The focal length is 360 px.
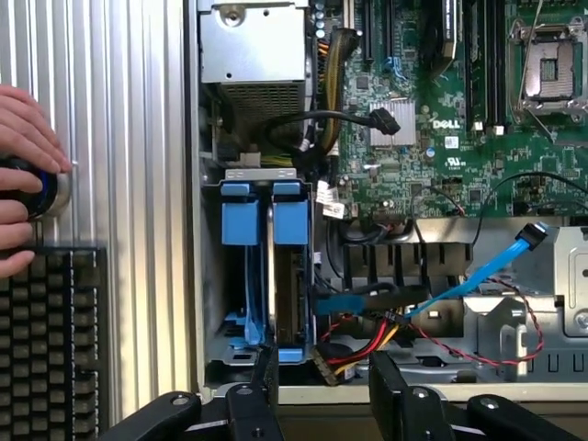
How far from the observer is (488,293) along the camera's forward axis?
293 mm

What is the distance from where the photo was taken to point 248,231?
22.8cm

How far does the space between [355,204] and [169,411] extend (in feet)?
0.97

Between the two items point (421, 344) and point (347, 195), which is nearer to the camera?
point (421, 344)

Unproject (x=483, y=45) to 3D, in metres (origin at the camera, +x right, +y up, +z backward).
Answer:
(0.177, 0.167, -0.333)

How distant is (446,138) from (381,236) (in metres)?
0.12

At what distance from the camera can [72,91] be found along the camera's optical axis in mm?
390

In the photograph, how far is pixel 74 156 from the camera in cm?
39.1

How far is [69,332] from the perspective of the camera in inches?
14.18

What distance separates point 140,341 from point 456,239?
356 millimetres

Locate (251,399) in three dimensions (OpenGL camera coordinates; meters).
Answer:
(-0.011, -0.045, -0.094)

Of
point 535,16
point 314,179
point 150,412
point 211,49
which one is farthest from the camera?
point 535,16

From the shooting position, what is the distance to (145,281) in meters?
0.39

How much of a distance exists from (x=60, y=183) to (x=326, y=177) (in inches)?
11.11

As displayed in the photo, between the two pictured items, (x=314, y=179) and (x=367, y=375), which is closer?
(x=367, y=375)

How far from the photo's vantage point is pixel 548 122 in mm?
357

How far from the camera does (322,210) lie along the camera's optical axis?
11.84 inches

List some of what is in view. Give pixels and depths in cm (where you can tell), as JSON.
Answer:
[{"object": "disk", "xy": [292, 276], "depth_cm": 23.2}, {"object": "blue cable", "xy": [487, 265]}, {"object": "table", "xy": [118, 184], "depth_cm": 39.0}]
